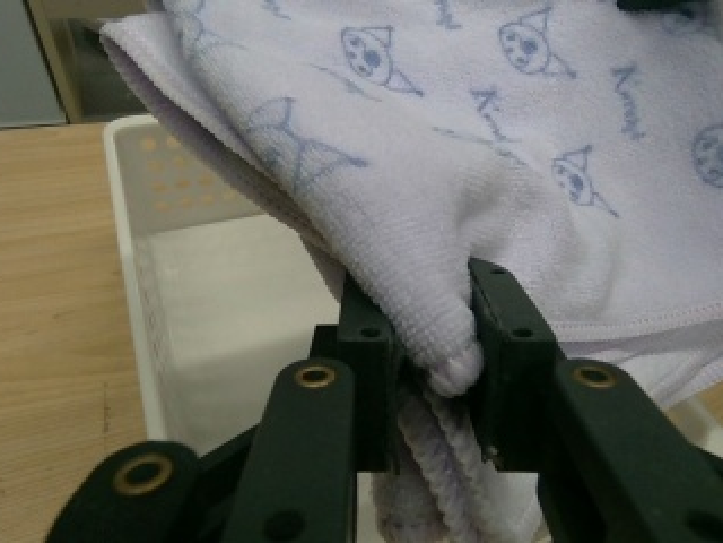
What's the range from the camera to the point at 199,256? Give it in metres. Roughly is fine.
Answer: 0.33 meters
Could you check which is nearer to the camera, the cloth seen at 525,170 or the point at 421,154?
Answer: the point at 421,154
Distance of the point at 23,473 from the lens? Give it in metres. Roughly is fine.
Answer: 0.23 meters
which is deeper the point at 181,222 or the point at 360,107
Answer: the point at 181,222
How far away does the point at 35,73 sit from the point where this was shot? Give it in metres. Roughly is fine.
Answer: 1.16 meters
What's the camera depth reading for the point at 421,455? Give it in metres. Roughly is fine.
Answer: 0.09 meters
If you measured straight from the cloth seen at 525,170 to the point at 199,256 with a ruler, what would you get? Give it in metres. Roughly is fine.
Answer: 0.25 meters
